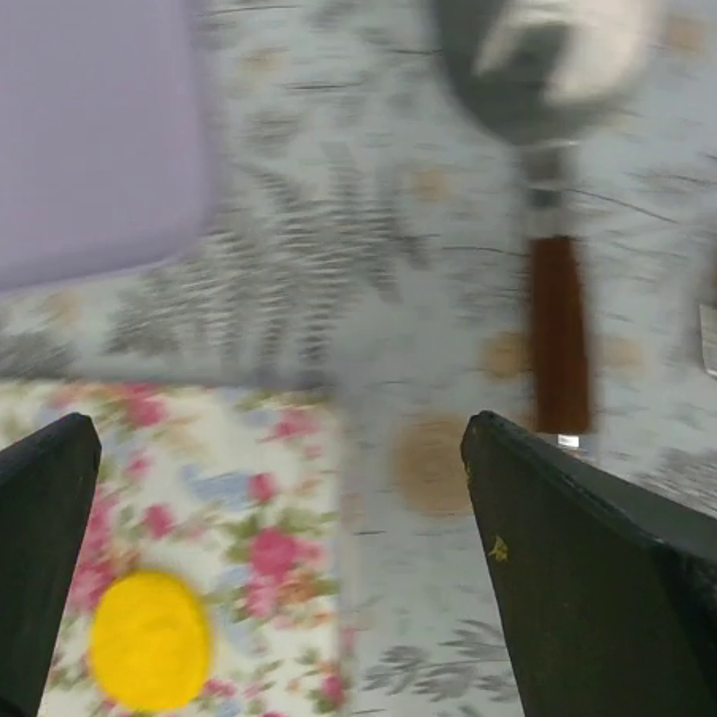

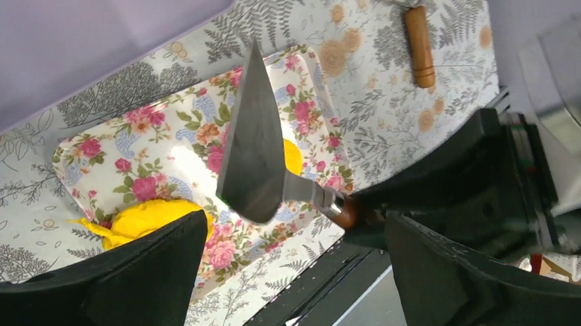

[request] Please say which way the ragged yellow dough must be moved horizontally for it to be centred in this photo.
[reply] right
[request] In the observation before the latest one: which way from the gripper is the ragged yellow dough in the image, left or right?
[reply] left
